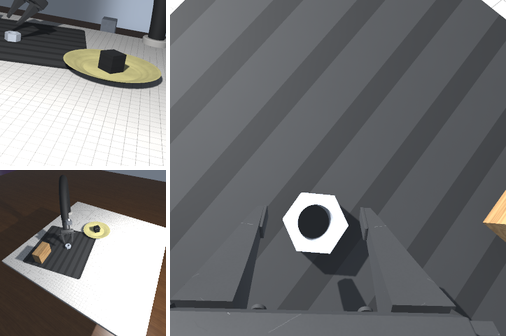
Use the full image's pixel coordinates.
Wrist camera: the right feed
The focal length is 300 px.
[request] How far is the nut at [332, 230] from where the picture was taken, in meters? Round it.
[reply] 0.20 meters
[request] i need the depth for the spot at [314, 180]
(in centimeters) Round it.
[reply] 22 centimeters
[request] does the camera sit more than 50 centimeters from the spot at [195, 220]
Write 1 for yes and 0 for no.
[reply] 0
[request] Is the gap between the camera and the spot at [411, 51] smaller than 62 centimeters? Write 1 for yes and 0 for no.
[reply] 1
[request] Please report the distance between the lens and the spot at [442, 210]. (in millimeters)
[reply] 237 millimeters
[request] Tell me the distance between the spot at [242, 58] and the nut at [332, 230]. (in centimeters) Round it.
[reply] 15 centimeters
